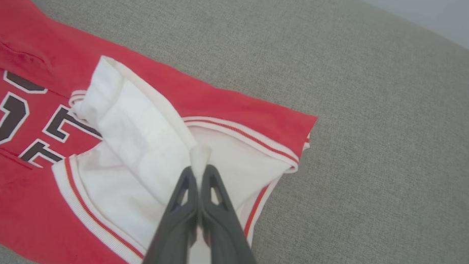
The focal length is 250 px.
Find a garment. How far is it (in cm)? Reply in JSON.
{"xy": [44, 127], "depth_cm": 19.3}
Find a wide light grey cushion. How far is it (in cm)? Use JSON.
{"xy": [393, 239], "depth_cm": 19.4}
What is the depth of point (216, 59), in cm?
23.0
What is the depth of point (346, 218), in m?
0.195
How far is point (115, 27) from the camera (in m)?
0.231
